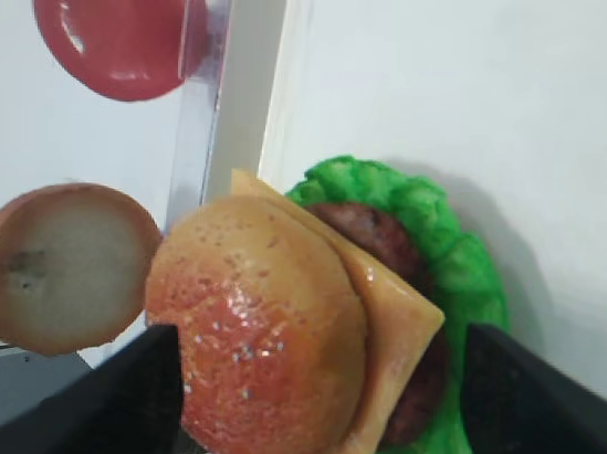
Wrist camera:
The sideways correction needed to align the end effector with the smaller speckled bun at 259,297 is 1.7 centimeters left.
In the left-right direction, the meat patty at 375,231 is displaced from the claw by 1.7 centimeters right.
The left/right gap between the gripper fingers and the lettuce leaf at 468,292 measures 4.7 centimeters right.
For the arm to point straight at the meat patty at 375,231, its up/down shift in the gripper's own frame is 1.3 centimeters up.
Only counting the approach direction, the lettuce leaf at 468,292 is forward of the fingertip plane by 4.9 centimeters.
The approach-axis offset between the TCP and the smaller speckled bun at 259,297 is 3.0 centimeters.
Projected onto the approach axis, the distance from the fingertips to the meat patty at 375,231 comes to 4.9 centimeters.
